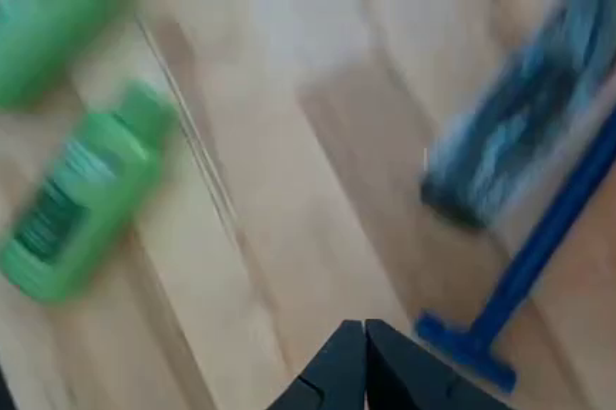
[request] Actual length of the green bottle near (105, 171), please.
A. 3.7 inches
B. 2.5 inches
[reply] A. 3.7 inches
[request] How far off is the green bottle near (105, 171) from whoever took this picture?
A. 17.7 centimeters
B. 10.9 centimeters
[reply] A. 17.7 centimeters
